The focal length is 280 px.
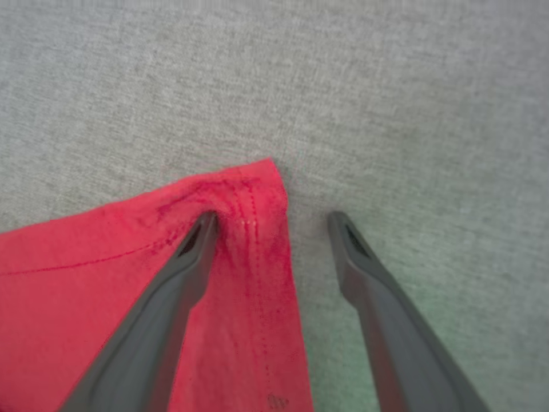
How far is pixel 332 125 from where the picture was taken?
0.312 feet

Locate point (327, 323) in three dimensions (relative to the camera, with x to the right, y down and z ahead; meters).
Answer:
(0.018, 0.040, 0.096)

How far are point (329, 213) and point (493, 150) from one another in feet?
0.188

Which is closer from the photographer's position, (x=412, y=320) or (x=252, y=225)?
(x=412, y=320)

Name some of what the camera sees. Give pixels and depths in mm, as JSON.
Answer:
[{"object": "garment", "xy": [75, 297], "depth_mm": 106}]

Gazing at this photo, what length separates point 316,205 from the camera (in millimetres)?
95

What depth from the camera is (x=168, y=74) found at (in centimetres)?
10.1

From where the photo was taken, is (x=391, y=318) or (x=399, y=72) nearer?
(x=391, y=318)

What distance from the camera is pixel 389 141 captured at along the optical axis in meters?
0.093

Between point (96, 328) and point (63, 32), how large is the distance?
0.119 meters

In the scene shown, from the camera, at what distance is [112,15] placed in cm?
10.4

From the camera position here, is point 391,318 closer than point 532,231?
Yes

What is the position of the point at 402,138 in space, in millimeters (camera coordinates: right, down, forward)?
(42, -23, 93)

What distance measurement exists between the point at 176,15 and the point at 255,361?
0.131m

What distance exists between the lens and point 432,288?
0.303 feet

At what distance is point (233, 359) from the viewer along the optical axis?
0.102m

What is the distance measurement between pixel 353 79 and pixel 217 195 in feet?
0.202

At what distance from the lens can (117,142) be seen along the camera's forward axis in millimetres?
102
